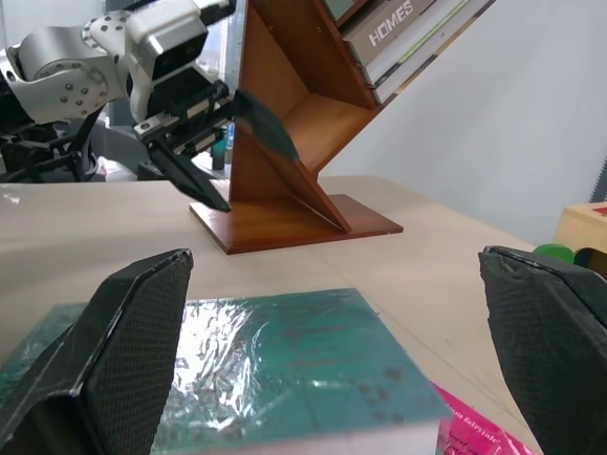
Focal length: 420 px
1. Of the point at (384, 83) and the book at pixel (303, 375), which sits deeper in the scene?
the point at (384, 83)
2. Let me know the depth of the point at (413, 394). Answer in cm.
about 22.8 centimetres
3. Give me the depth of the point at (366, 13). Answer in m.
about 0.440 metres
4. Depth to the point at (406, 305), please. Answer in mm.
about 424 millimetres
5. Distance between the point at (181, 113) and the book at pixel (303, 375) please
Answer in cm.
about 19.2 centimetres
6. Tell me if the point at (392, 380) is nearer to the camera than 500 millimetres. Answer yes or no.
yes
